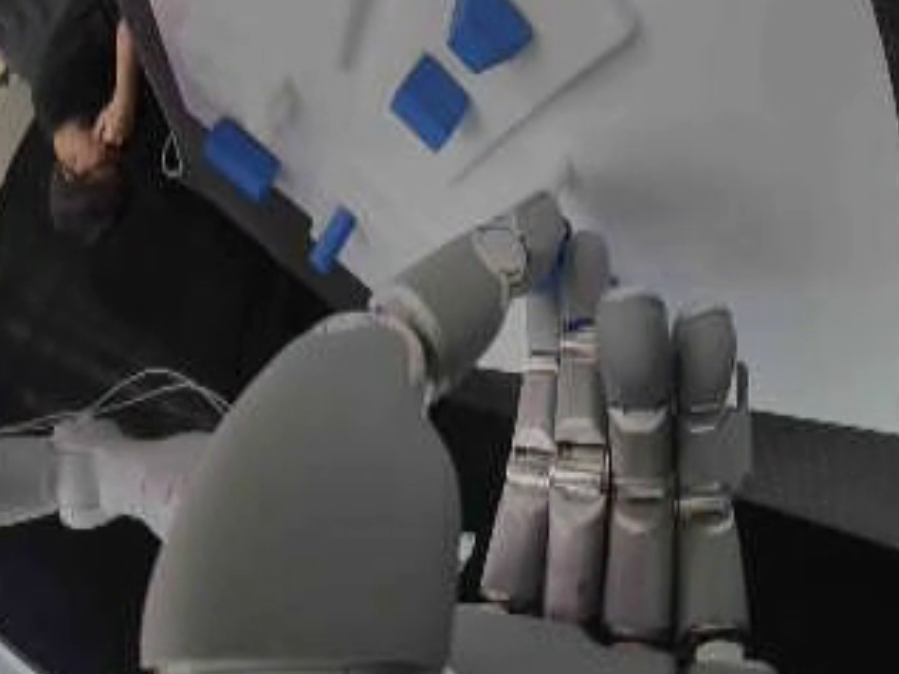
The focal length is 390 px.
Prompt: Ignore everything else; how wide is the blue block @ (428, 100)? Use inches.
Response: I'd estimate 0.8 in.

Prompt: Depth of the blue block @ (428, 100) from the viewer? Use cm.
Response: Roughly 11.1 cm from the viewpoint.

